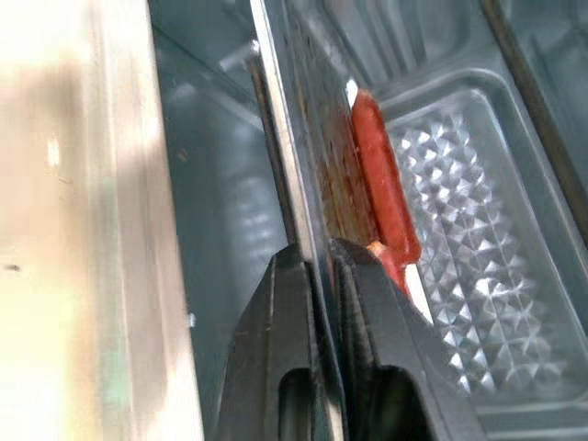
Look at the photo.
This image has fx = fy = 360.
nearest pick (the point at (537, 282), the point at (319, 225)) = The point at (319, 225).
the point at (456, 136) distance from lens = 28cm.
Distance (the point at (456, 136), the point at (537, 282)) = 12cm.
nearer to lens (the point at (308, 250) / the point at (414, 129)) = The point at (308, 250).
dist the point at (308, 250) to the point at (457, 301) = 20cm.
